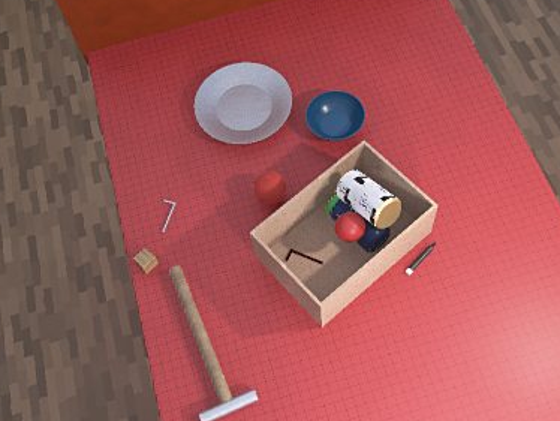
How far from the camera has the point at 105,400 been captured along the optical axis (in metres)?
2.11

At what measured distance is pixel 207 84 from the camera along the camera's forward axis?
166.3cm

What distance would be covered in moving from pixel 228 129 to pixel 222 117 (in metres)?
0.04

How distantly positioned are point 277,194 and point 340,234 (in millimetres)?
178

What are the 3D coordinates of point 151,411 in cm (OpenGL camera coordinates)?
(-36.7, -57.5, -208.5)

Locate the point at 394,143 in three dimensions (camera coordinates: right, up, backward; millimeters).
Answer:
(250, 148, -1583)

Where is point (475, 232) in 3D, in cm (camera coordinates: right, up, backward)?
(39.5, -4.5, -147.7)

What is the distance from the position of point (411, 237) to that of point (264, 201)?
31.0 cm

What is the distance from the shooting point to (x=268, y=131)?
159.8cm

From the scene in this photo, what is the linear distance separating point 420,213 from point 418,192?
0.07 meters

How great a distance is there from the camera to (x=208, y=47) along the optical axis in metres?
1.74

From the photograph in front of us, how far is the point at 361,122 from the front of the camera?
1.58 metres

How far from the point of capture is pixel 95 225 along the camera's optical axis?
2365 millimetres

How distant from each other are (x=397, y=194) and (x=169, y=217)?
0.48 m

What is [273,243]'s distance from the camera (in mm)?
1483

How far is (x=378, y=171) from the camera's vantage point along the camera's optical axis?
1483 millimetres

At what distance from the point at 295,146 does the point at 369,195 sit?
11.64 inches

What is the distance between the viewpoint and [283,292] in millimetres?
1448
